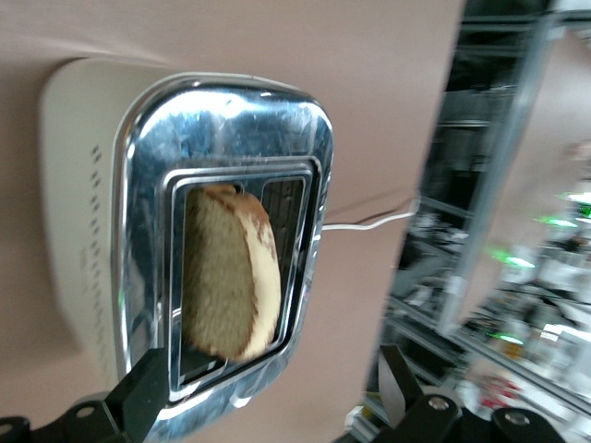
Prompt: how much the gripper must go left-right, up-down and front-back for touching the chrome-topped cream toaster?
Response: 6.6 cm to the left, 5.9 cm up, 1.6 cm forward

Prompt: Aligning with the brown speckled bread slice. Lateral correction? Vertical correction?
Response: 2.8 cm to the left, 2.5 cm up

Prompt: Estimate how much forward motion is left before the fingertips draw even with the brown speckled bread slice.
Response: 4.6 cm

